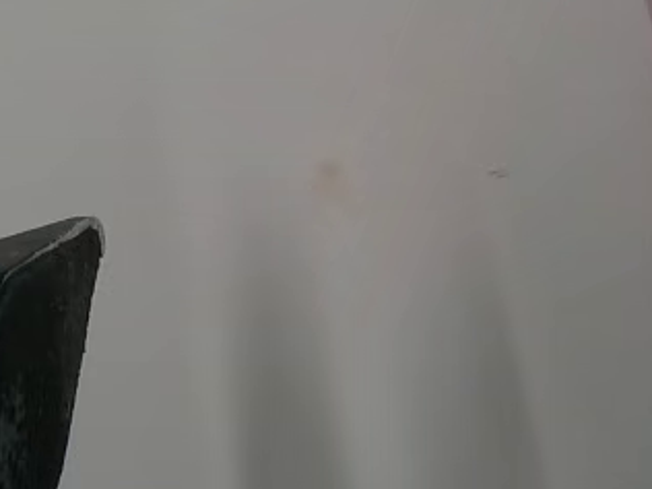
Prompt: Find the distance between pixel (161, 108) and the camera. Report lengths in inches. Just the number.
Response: 6.8

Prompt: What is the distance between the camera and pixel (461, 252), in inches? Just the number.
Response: 6.1

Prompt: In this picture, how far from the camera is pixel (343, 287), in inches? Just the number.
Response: 6.2

